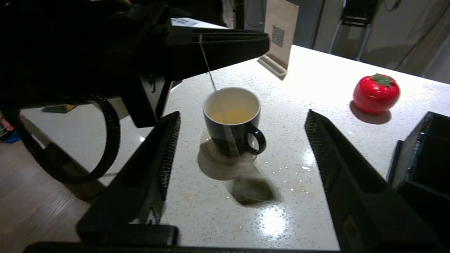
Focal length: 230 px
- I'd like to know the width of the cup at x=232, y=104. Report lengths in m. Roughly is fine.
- The span of the cup at x=232, y=104 from edge to edge is 0.08 metres.
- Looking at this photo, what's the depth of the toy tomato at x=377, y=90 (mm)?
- The toy tomato at x=377, y=90 appears at a camera distance of 406 millimetres.
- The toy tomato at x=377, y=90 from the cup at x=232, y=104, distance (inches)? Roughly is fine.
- Measured point to point, the toy tomato at x=377, y=90 and the cup at x=232, y=104 are 11 inches apart.
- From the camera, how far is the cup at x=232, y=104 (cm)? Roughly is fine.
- From the viewpoint of this photo, the cup at x=232, y=104 is 38 centimetres away.
